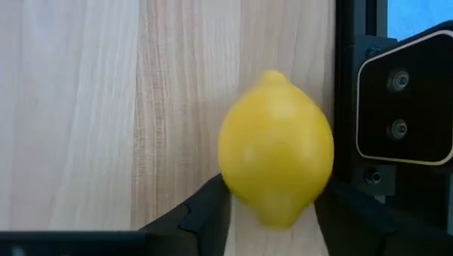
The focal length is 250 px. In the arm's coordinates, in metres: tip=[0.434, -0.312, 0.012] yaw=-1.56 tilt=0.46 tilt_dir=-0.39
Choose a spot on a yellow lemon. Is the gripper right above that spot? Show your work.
Yellow lemon: at (276, 154)
Where the gripper would land: (266, 181)
Error right in the picture ~ -0.004 m
Error up in the picture ~ 0.012 m
Picture right, in the arm's axes = (cos(yaw), sin(yaw)) = (cos(-1.56), sin(-1.56)) = (0.011, -1.000)
Picture up, in the arm's axes = (-sin(yaw), cos(yaw)) = (1.000, 0.011)
Move = error right * picture right + error up * picture up = -0.004 * (0.011, -1.000) + 0.012 * (1.000, 0.011) = (0.012, 0.004) m
Goal = tip + move = (0.434, -0.312) + (0.012, 0.004) = (0.446, -0.308) m
Length of the move = sqrt(0.012**2 + 0.004**2) = 0.013 m
Lined up (within 0.02 m)? 0.013 < 0.02, so yes
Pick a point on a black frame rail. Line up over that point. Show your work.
Black frame rail: at (355, 91)
Where the gripper would land: (266, 181)
Error right in the picture ~ 0.040 m
Error up in the picture ~ 0.042 m
Picture right, in the arm's axes = (cos(yaw), sin(yaw)) = (cos(-1.56), sin(-1.56)) = (0.011, -1.000)
Picture up, in the arm's axes = (-sin(yaw), cos(yaw)) = (1.000, 0.011)
Move = error right * picture right + error up * picture up = 0.040 * (0.011, -1.000) + 0.042 * (1.000, 0.011) = (0.042, -0.040) m
Goal = tip + move = (0.434, -0.312) + (0.042, -0.040) = (0.476, -0.352) m
Length of the move = sqrt(0.042**2 + (-0.040)**2) = 0.058 m
Lined up already (within 0.02 m)? 0.058 >= 0.02, so no
